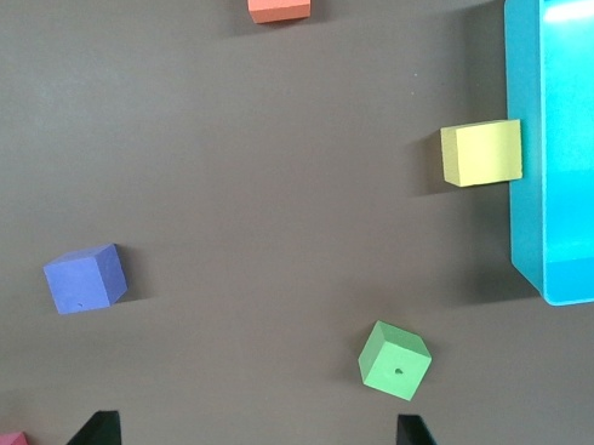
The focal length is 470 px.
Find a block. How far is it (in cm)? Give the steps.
Pixel: (394, 360)
Edge pixels: (380, 389), (409, 332)
Span in the image = sqrt((409 - 380)^2 + (389 - 332)^2) = 64 px
True span ≈ 7.8 cm
Depth = focal length * true span / span in the image = 470 * 7.8 / 64 = 57.3 cm
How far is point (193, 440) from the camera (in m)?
0.639
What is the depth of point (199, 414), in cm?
62.7
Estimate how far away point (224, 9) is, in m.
0.495
